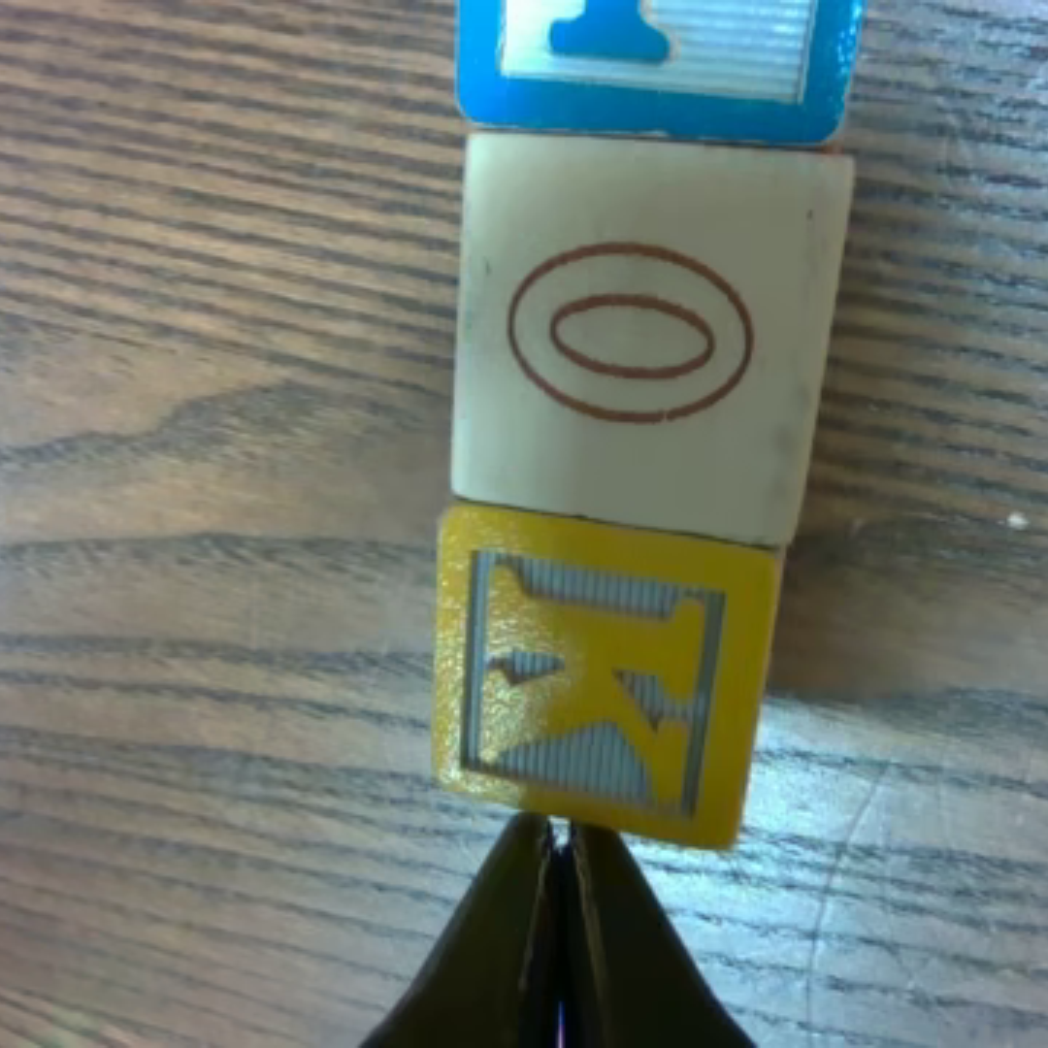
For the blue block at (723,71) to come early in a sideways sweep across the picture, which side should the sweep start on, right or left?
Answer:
Right.
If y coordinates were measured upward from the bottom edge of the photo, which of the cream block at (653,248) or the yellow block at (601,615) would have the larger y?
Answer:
The cream block.
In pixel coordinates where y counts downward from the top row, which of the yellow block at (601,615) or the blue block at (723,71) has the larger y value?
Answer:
The yellow block.
